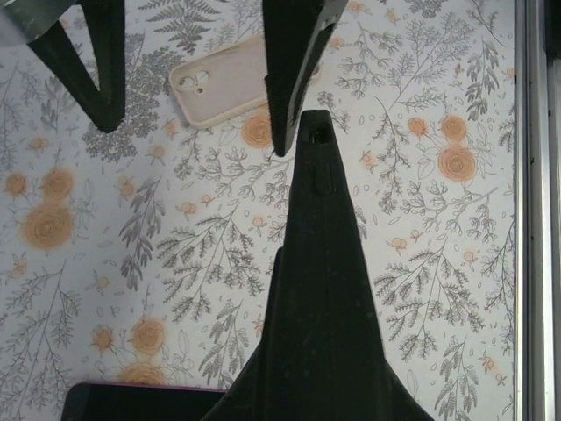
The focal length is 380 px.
Which is farther out, the spot at (173, 322) or the spot at (483, 31)? Answer in a sentence.
Answer:
Ranking the spot at (173, 322) and the spot at (483, 31) by depth, the farther comes out as the spot at (483, 31).
Which is farther out, the spot at (156, 150) or the spot at (293, 297)? Answer in a sentence.
Answer:
Ranking the spot at (156, 150) and the spot at (293, 297) by depth, the farther comes out as the spot at (156, 150).
Which is farther out, the spot at (85, 404) or the spot at (538, 177)? Answer in a sentence.
Answer:
Ranking the spot at (85, 404) and the spot at (538, 177) by depth, the farther comes out as the spot at (538, 177).
Range to the spot at (481, 189)? Answer in a sentence.
Answer:
Looking through the camera, the spot at (481, 189) is about 14.5 inches away.
Any idea how far the spot at (481, 189) is from the spot at (85, 404)? Answer in a sentence.
Answer:
The segment joining the spot at (481, 189) and the spot at (85, 404) has a length of 15.9 inches.
how far is the spot at (173, 322) from the spot at (293, 297) in real life
Answer in a sentence.
Answer:
The spot at (293, 297) and the spot at (173, 322) are 12.1 inches apart.
